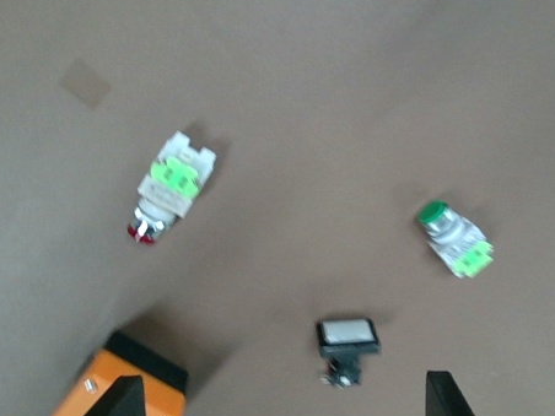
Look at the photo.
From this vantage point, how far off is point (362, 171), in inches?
approximately 14.9 in
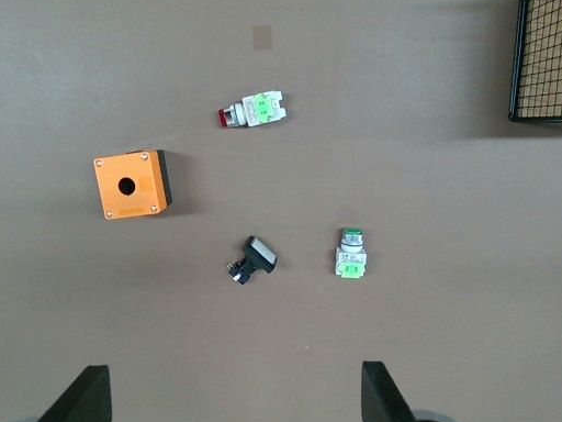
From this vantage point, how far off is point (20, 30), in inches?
approximately 21.2 in
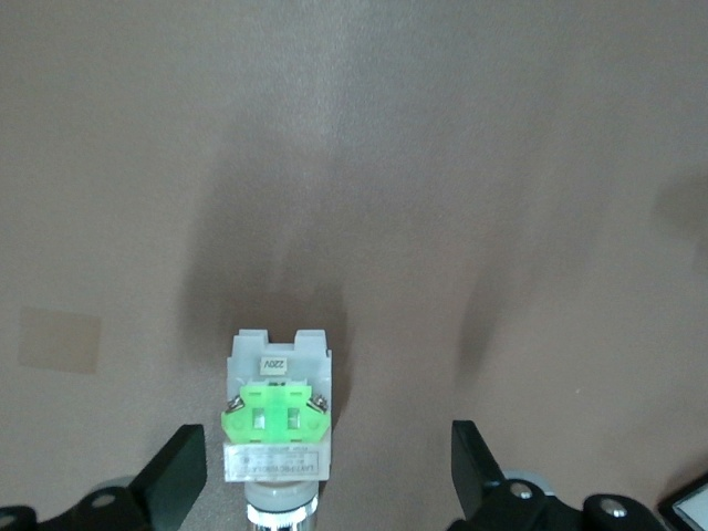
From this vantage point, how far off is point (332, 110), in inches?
approximately 6.3 in
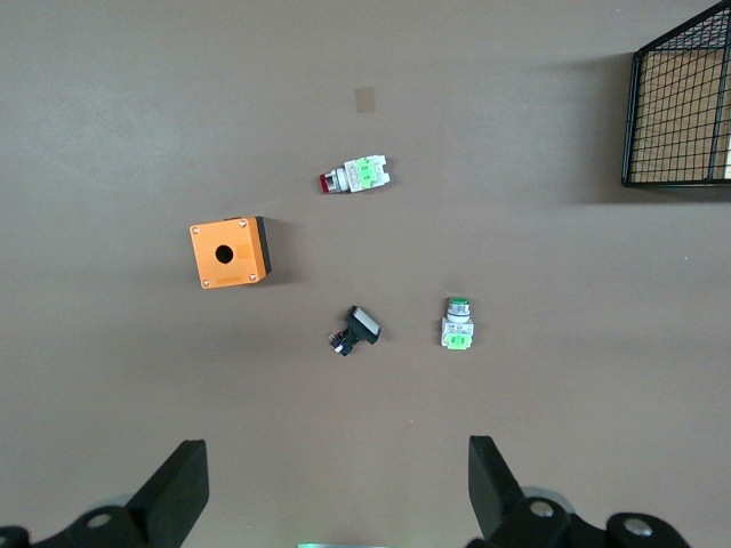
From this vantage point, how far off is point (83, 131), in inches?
approximately 22.1 in
